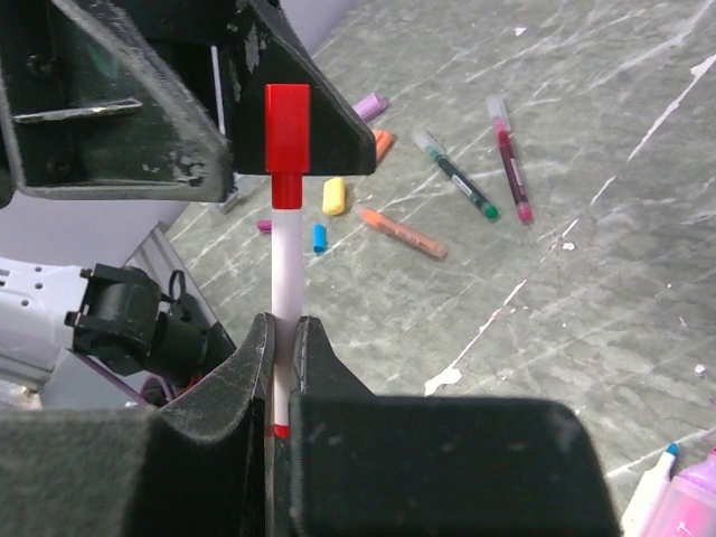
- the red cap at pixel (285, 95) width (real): 12 mm.
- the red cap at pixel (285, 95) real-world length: 33 mm.
